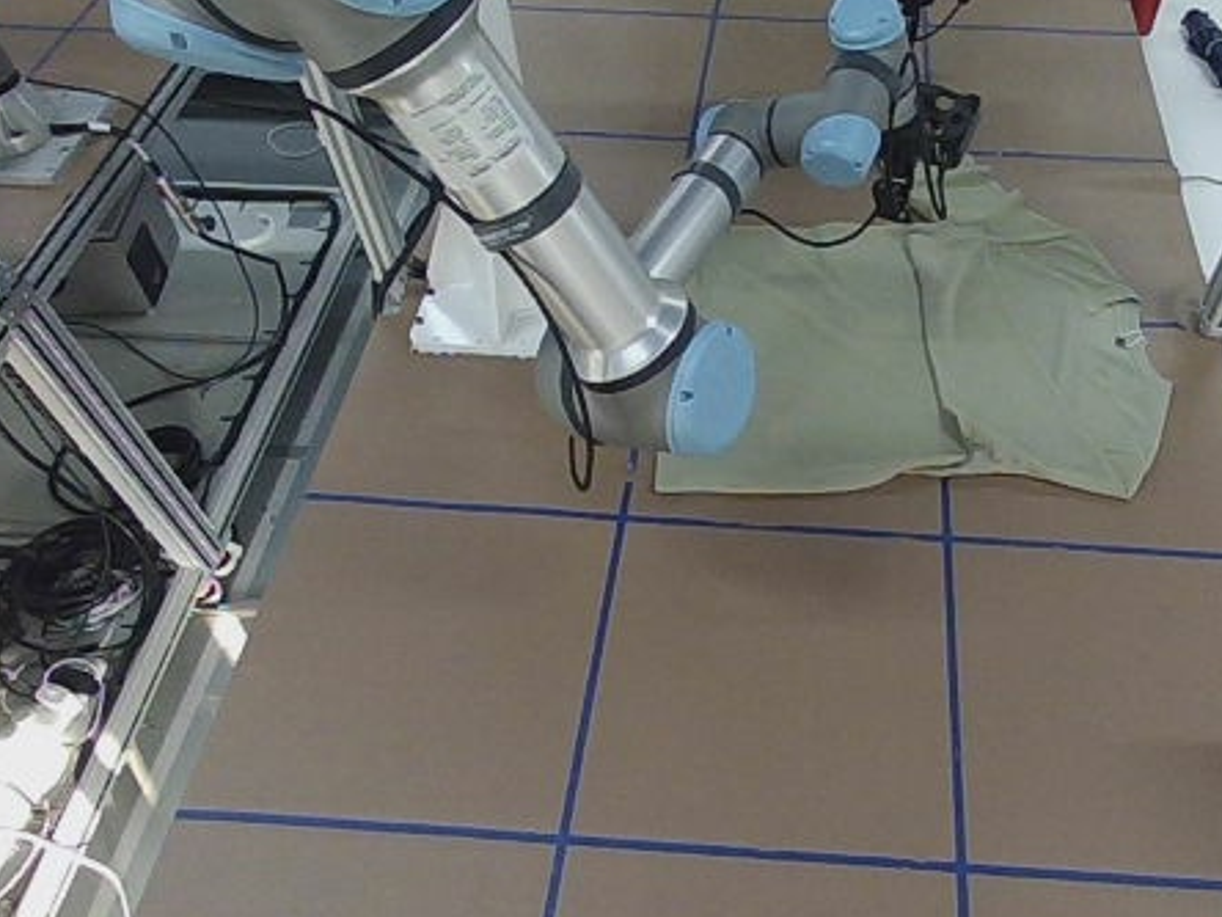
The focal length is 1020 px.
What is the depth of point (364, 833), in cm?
102.5
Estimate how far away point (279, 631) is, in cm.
115.4
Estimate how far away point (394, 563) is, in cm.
121.7
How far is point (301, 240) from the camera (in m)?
2.67
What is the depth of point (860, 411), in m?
1.35
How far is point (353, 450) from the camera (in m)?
1.31
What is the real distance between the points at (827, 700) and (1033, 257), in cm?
81.4
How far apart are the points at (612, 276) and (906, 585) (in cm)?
56.8
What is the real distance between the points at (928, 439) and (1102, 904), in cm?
60.7
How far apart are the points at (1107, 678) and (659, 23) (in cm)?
152.7
